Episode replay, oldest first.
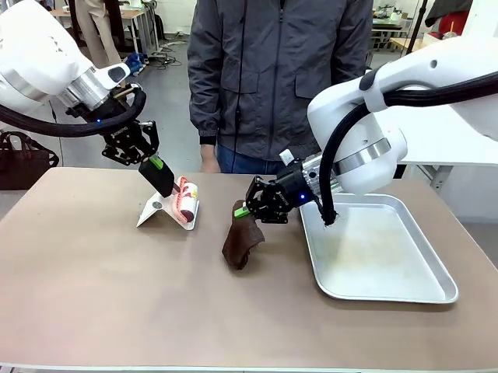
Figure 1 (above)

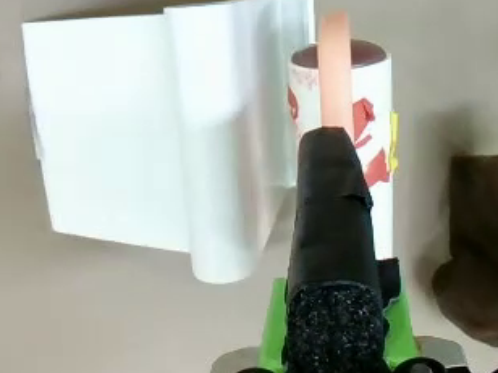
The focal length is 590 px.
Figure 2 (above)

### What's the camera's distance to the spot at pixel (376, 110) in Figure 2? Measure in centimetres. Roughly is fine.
23 cm

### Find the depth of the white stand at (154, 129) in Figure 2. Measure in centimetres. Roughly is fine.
24 cm

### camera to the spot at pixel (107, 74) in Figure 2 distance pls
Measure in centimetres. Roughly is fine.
24 cm

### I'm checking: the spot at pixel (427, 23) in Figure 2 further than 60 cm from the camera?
No

